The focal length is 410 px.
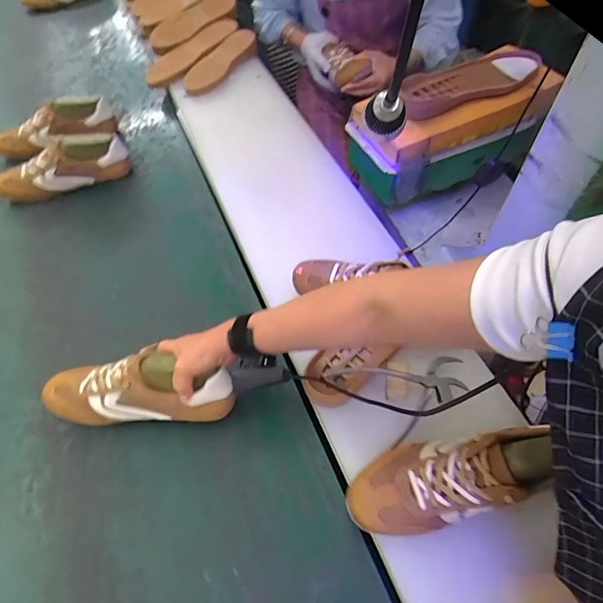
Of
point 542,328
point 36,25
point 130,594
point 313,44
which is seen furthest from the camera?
point 36,25

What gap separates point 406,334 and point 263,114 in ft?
2.19

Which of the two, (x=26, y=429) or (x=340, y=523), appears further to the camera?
(x=26, y=429)

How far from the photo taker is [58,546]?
53.1 centimetres

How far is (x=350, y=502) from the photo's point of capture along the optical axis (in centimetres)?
47.8

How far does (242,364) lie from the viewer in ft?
1.70

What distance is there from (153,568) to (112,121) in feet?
3.26

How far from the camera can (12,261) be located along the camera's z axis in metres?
0.82

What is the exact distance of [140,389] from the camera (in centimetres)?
54.6

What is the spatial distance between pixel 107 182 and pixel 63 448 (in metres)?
0.58

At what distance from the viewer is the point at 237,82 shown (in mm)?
1012

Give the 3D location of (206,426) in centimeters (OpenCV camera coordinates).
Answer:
(-13.7, 18.0, 59.5)

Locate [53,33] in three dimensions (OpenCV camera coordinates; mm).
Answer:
(-828, -893, 1381)

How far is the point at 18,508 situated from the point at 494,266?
666 mm

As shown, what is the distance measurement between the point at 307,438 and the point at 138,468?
24.1 centimetres

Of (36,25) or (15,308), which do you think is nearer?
(15,308)

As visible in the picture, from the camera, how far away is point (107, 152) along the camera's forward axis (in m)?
0.88

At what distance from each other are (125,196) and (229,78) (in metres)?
0.40

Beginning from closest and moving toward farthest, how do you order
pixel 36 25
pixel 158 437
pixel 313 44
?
pixel 158 437 → pixel 313 44 → pixel 36 25

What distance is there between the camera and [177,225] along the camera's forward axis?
0.83m

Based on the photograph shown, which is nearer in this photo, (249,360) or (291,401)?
(249,360)

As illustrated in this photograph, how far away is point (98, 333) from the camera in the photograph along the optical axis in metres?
0.74

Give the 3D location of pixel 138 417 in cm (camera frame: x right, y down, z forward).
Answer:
(-22.7, 16.2, 57.7)
